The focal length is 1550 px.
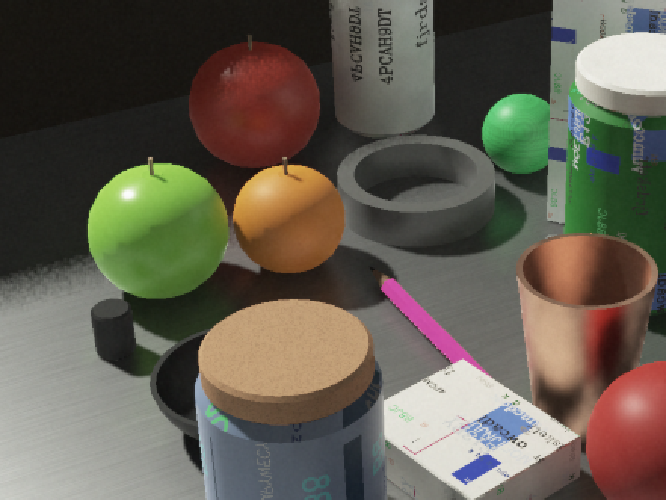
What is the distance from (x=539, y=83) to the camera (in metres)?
1.099

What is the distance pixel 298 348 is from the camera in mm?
663

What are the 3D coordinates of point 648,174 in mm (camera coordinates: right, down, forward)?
(163, -39, 793)

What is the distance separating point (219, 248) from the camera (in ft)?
2.840

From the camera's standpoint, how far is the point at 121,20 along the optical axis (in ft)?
4.141

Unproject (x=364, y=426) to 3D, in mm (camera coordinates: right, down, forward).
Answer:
(13, 75, 658)

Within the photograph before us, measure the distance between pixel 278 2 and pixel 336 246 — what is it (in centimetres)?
47.7

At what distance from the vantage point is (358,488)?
0.670m

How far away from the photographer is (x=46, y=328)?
2.841ft

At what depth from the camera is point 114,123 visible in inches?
42.30

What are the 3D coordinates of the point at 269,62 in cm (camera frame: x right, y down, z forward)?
(-4.0, -11.7, 97.2)

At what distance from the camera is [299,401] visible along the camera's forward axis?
0.635 meters

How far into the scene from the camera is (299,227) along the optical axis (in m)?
0.865

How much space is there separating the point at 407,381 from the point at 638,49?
21.5 cm
